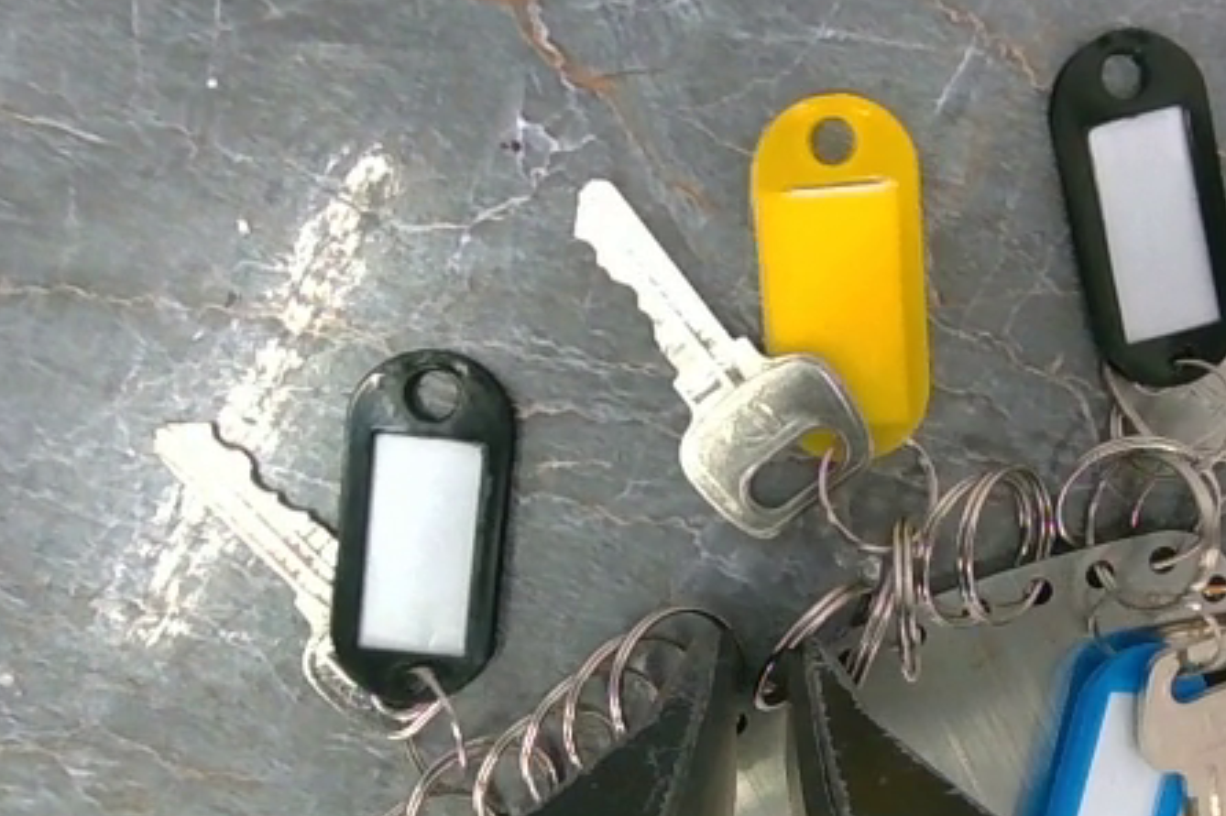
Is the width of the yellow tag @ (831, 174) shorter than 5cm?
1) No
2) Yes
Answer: 2) Yes
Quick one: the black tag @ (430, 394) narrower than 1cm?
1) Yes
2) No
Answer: 2) No
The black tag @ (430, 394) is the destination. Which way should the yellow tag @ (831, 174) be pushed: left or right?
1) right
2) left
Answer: 2) left
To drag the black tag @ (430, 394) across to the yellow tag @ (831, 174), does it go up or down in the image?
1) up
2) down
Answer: 1) up
